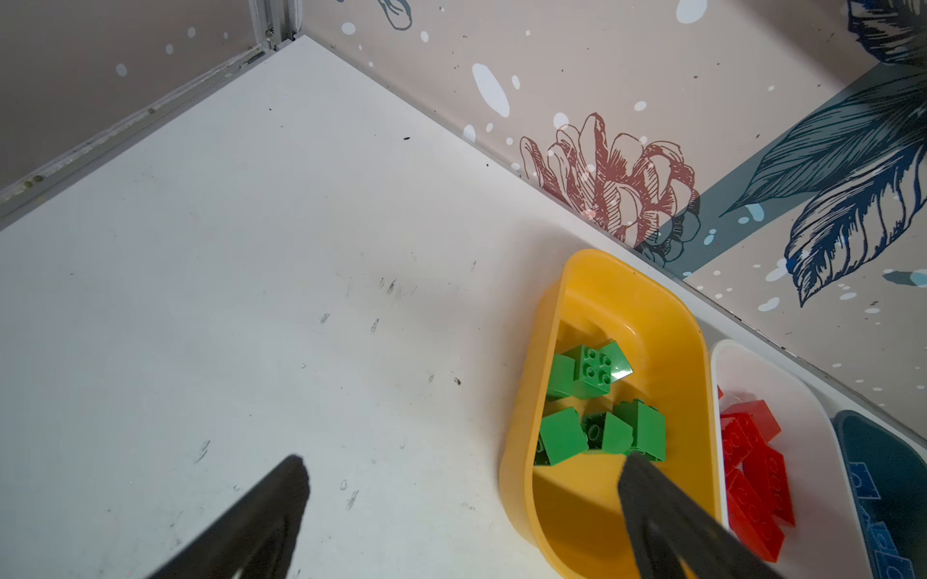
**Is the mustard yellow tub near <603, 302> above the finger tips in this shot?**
yes

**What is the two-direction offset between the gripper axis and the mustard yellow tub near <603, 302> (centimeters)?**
right by 15.9cm, down by 9.1cm

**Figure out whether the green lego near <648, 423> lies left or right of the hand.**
right

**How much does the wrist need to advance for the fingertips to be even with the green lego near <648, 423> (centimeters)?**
14.4cm

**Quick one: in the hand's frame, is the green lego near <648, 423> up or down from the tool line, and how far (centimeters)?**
down by 14.8cm

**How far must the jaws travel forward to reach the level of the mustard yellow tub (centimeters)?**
24.6cm

